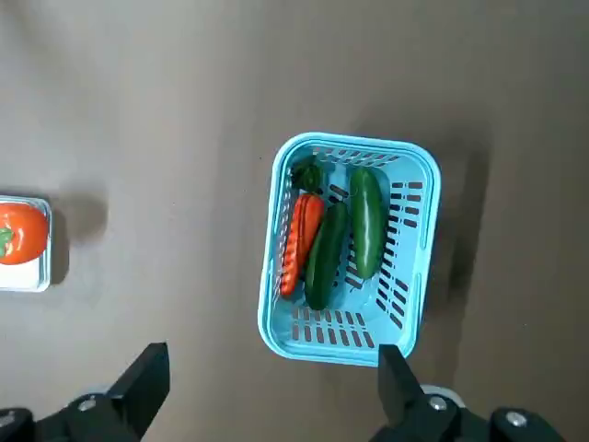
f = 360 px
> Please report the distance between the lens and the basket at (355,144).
41.8cm
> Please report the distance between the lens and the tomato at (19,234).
47.6cm
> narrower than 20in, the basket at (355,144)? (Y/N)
Y
